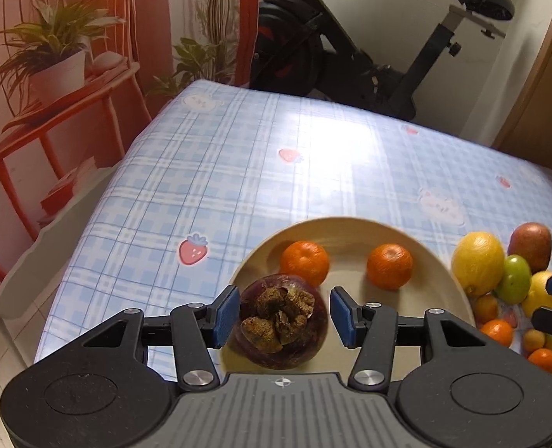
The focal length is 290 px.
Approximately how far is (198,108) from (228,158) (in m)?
0.127

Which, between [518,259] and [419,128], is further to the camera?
[419,128]

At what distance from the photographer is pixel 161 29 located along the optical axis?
0.589 m

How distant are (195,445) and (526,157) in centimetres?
79.9

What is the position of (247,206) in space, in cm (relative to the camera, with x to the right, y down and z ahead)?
(-2.8, -1.7, 27.8)

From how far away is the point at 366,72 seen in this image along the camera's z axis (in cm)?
73.3

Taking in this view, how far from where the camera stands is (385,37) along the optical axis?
3.237 ft

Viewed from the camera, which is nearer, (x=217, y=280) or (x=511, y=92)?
(x=217, y=280)

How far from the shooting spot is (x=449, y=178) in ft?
1.145

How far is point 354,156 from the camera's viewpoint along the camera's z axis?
34.8cm

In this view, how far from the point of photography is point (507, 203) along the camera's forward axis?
0.336m

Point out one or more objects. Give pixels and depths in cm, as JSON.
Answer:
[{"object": "beige plate", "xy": [437, 271], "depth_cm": 21.5}, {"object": "mangosteen", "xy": [284, 322], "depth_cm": 13.5}]

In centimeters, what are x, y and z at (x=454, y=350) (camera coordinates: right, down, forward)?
(4.9, 3.5, 6.3)

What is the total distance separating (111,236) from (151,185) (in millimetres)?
71

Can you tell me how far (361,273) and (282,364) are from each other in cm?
12.2

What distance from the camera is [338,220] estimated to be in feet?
0.787

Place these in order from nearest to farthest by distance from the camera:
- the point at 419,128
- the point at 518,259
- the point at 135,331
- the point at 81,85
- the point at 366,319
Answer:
the point at 135,331 < the point at 366,319 < the point at 518,259 < the point at 419,128 < the point at 81,85

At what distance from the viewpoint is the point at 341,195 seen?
0.992 feet
